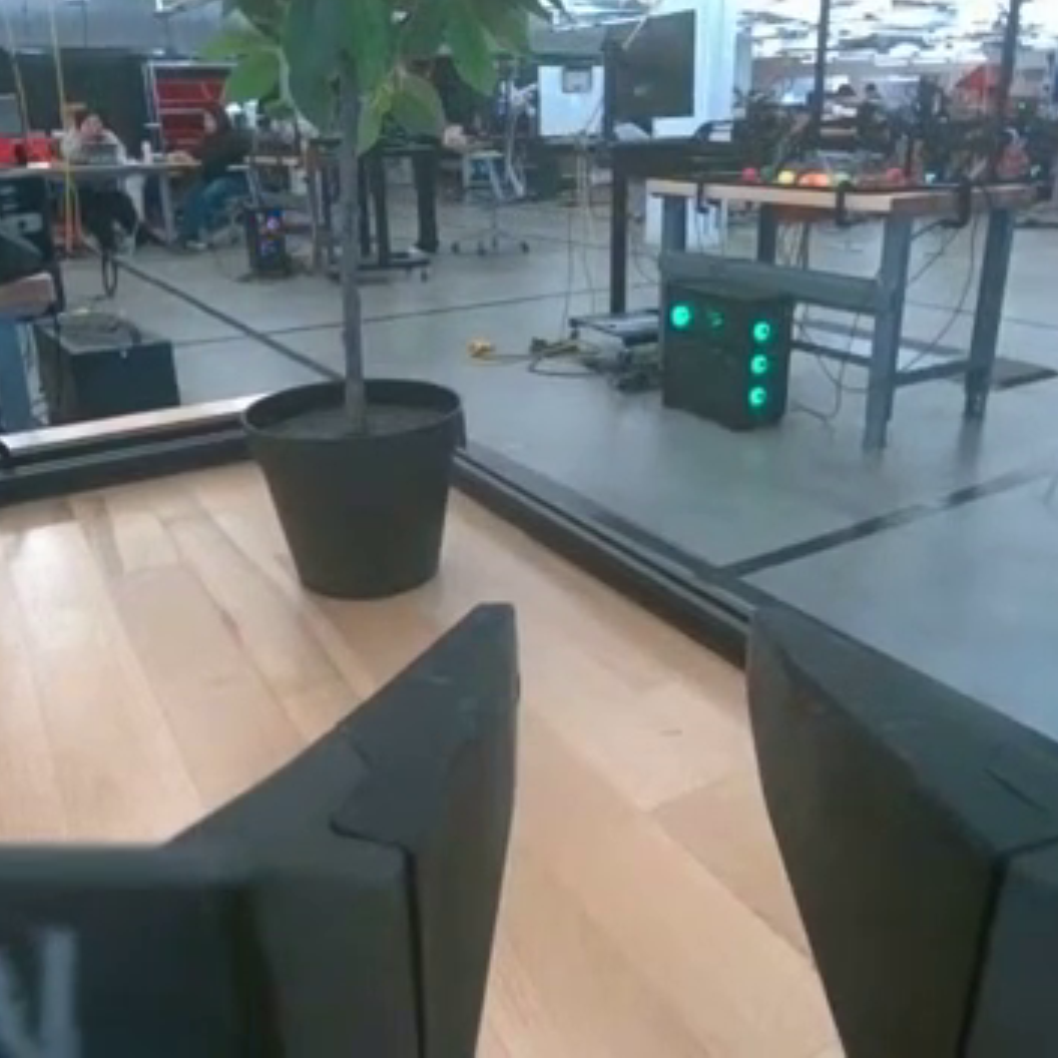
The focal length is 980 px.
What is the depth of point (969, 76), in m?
3.763
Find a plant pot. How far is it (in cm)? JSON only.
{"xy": [362, 485], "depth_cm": 50.3}
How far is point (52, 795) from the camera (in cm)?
38.0
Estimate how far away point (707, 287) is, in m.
3.446
